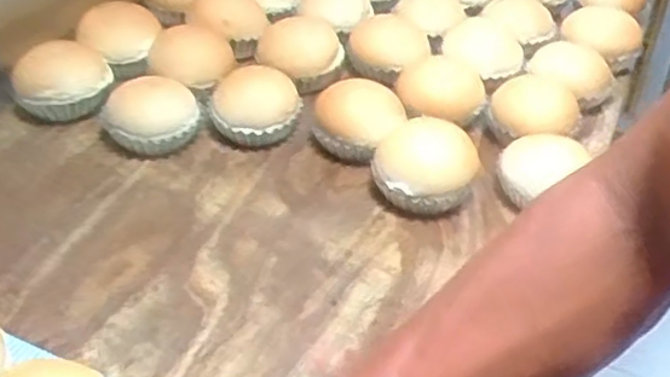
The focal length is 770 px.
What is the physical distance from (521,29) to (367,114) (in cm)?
28.1

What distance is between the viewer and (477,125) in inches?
32.23

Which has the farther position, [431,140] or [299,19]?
[299,19]

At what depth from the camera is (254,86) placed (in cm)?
78.3

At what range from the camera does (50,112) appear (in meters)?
0.78

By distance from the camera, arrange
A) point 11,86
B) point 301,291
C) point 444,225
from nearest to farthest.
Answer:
point 301,291 → point 444,225 → point 11,86

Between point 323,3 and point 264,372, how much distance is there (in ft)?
1.56

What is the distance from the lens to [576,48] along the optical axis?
2.898 ft

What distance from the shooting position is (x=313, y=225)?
2.317 feet

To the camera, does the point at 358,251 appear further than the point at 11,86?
No

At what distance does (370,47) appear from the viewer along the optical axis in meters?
0.89

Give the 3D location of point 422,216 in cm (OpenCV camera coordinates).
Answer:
(8.1, 2.6, 71.0)

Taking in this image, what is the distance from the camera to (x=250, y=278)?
64.8cm

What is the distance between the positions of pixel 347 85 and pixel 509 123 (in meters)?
0.17

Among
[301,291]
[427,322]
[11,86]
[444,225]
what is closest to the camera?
[427,322]

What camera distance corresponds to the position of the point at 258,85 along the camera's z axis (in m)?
0.78

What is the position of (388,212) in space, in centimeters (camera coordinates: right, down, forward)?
(5.0, 2.2, 71.8)

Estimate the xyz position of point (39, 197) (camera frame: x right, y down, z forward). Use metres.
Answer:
(-0.273, 0.008, 0.713)

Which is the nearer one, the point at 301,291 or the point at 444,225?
the point at 301,291

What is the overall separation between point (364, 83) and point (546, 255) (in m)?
0.45

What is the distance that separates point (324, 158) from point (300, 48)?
0.18 m

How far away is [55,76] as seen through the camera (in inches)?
30.09

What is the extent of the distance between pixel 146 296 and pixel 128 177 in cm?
15.8
